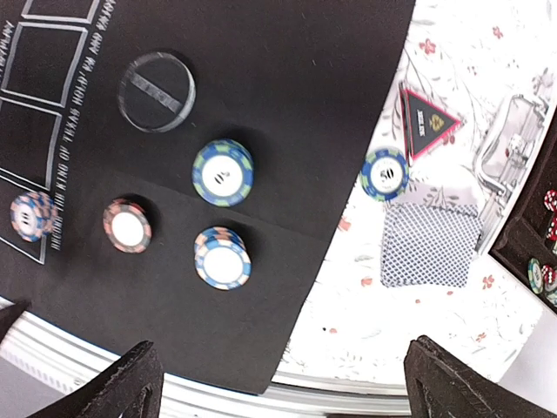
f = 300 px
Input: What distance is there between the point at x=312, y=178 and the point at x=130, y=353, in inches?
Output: 6.8 in
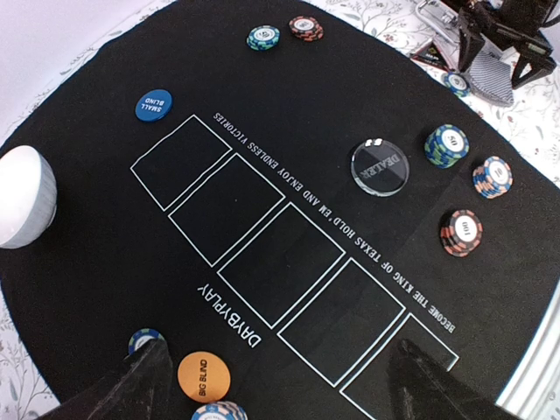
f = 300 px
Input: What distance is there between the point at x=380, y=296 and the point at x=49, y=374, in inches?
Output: 14.2 in
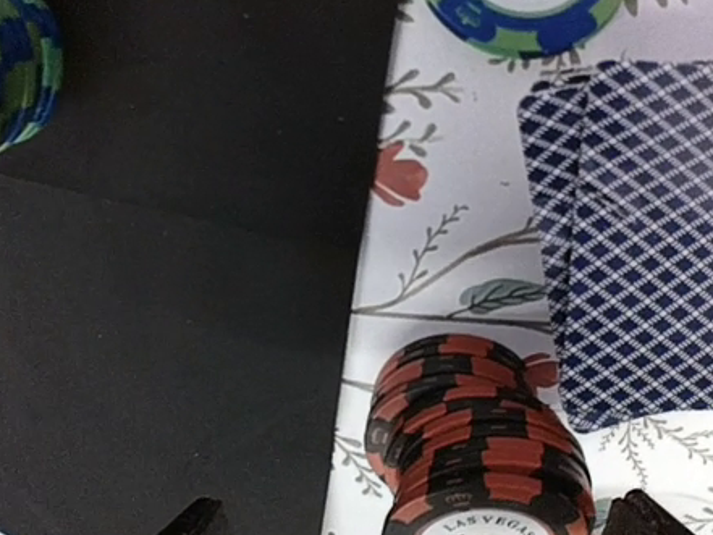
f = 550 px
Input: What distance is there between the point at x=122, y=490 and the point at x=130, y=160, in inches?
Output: 4.7 in
